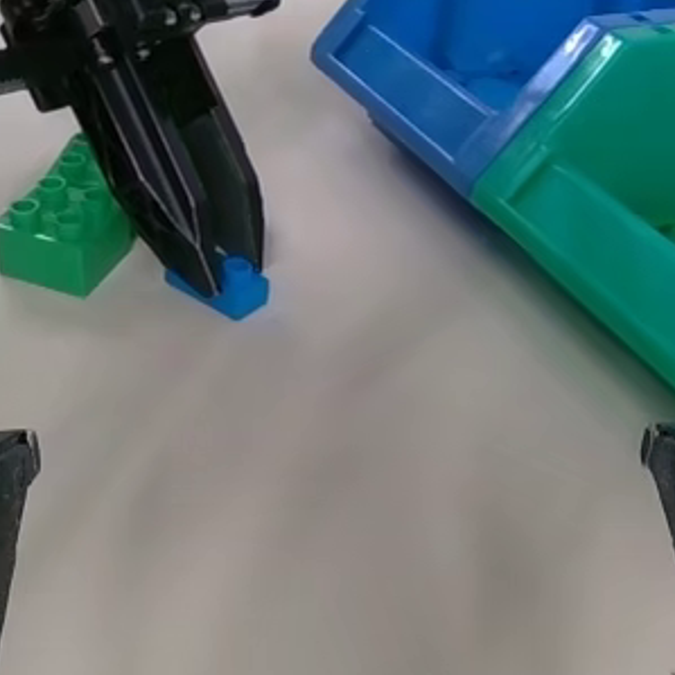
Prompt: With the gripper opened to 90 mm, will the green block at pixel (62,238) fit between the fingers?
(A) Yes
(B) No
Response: (A) Yes

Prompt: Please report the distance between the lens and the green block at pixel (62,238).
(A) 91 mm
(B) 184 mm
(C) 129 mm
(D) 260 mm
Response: (D) 260 mm

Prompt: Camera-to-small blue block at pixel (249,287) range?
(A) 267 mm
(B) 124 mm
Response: (A) 267 mm

